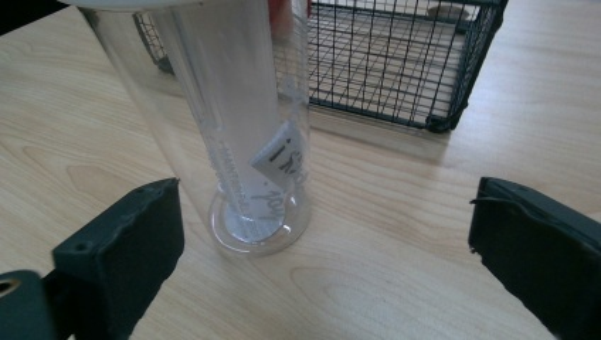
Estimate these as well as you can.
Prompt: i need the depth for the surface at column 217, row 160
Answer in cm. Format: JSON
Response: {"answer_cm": 13.0}

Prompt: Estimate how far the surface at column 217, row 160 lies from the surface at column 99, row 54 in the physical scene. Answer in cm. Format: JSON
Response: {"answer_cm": 34.9}

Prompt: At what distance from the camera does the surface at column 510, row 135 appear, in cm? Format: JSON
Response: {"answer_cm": 24.2}

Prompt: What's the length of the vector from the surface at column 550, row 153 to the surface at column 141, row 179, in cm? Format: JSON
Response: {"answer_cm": 30.7}

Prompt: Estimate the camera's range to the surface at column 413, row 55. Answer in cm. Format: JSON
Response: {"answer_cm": 32.5}

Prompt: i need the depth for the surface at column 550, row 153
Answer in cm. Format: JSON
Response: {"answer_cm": 22.6}

